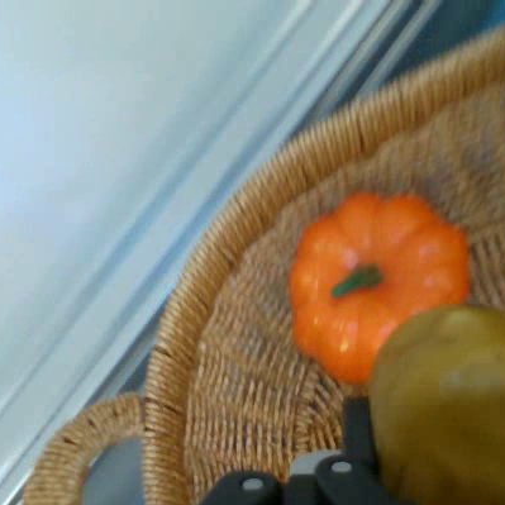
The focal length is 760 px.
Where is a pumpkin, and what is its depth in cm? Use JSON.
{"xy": [381, 260], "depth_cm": 31.4}
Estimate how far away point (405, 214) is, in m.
0.316
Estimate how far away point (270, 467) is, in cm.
35.5
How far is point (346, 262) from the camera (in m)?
0.316
